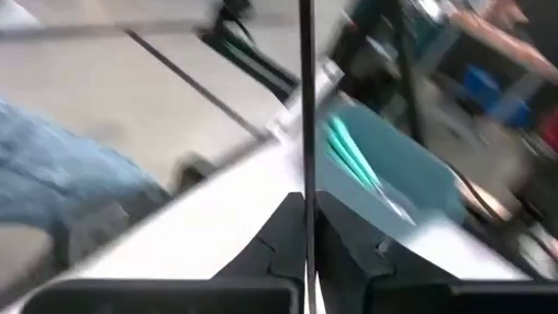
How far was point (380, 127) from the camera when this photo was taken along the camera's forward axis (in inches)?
20.63

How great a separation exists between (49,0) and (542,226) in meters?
2.882

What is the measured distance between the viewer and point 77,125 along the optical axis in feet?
5.226

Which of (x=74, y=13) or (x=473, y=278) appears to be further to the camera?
(x=74, y=13)

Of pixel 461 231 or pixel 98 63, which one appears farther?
pixel 98 63

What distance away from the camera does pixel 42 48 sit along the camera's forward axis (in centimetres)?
190.8

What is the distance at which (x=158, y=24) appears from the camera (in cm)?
272.6

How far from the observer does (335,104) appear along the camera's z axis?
529mm

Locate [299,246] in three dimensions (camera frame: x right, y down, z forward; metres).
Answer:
(0.004, 0.018, 0.070)

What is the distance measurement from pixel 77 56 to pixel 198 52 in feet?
2.907

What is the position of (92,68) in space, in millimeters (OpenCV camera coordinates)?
(-1056, -501, 1961)

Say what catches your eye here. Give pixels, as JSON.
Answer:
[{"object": "thin black spoon", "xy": [304, 76]}]

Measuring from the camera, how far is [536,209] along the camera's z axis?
53.0 centimetres

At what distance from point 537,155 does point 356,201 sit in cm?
26.7

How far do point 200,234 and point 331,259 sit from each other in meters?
0.288

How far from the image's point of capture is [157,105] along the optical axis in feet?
6.359

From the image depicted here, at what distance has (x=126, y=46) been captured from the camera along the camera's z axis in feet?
7.493

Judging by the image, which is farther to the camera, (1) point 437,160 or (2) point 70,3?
(2) point 70,3
